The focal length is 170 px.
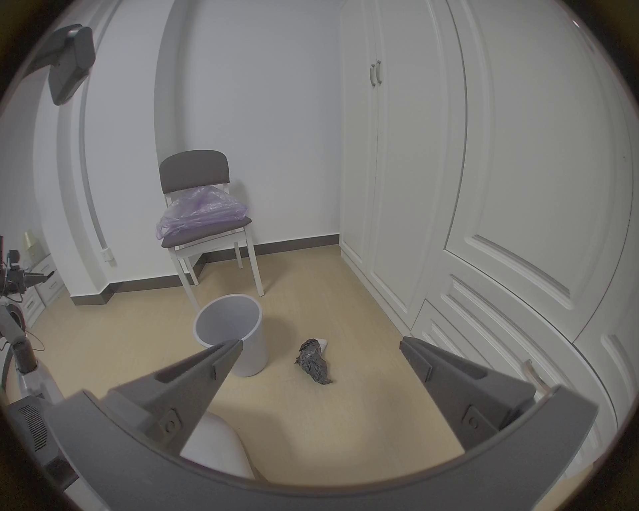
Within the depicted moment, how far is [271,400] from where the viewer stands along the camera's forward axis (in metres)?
0.456

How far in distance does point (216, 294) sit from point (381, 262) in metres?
0.938

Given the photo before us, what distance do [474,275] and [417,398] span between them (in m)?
0.456

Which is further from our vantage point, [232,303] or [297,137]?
[297,137]

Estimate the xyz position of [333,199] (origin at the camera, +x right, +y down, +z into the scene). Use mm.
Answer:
(109, -439, 1309)

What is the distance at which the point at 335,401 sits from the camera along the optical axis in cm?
46.0

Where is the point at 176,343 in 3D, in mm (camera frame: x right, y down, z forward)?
(-668, 406, 601)

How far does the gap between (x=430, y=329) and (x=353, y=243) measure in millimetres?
645

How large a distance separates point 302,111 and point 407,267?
1157 millimetres

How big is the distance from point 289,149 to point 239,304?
3.352 ft

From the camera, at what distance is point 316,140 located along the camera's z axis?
1063mm

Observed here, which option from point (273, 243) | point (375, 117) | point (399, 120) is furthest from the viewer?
point (273, 243)

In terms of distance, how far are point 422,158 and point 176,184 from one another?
1112 mm

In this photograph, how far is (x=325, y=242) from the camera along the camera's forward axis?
4.772 ft

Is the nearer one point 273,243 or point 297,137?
point 297,137

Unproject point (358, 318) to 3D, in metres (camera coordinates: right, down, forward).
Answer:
(0.187, 0.298, 0.782)

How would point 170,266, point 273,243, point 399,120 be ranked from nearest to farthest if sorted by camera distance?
1. point 399,120
2. point 170,266
3. point 273,243

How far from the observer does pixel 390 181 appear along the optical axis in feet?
1.986

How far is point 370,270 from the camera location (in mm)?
866

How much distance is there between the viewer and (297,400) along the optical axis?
46.2 centimetres

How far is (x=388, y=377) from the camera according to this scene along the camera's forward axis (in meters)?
0.520

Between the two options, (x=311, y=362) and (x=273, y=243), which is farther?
(x=273, y=243)

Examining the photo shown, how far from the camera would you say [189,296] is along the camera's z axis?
65.7 cm
